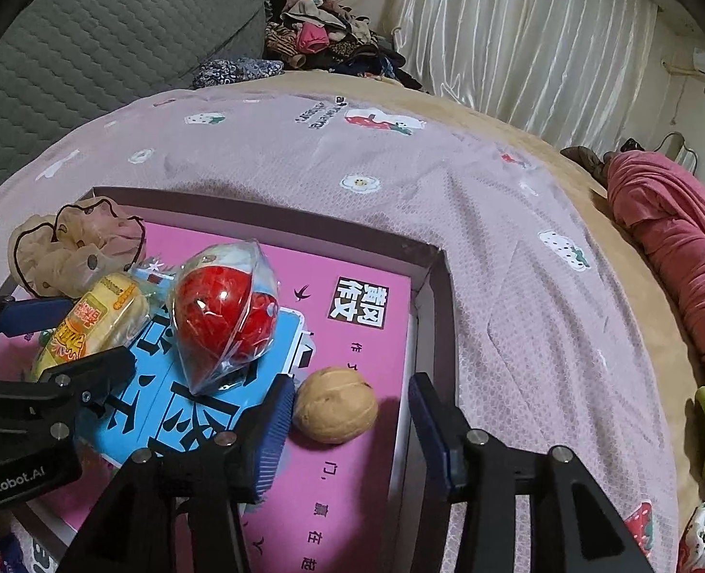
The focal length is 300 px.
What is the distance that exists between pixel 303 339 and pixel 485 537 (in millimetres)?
128

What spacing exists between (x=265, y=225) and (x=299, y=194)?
59mm

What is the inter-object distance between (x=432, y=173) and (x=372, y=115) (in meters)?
0.266

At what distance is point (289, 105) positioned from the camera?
46.3 cm

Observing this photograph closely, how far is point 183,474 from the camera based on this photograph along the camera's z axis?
58 millimetres

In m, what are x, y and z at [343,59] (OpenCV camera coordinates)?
(-0.047, -1.203, 1.223)

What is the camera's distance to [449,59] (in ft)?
5.173

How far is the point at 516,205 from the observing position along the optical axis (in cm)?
31.3

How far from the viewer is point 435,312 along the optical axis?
0.163 meters

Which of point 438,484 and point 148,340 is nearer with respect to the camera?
point 438,484

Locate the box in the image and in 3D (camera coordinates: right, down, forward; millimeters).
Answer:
(259, 213), at (-62, -49, 188)

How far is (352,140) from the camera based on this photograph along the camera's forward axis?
35.5cm

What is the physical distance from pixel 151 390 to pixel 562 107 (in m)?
2.840

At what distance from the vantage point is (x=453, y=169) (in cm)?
33.9

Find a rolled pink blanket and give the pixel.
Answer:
[684,247]

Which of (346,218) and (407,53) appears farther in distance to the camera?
(407,53)

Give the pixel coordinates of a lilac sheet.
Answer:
(453, 208)

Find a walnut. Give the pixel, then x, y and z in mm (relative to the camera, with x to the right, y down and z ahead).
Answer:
[335, 403], at (-6, 44, 105)

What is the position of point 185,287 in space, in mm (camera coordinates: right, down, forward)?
(-68, -1, 107)

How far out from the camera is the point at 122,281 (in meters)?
0.123

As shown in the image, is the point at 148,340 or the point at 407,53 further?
the point at 407,53
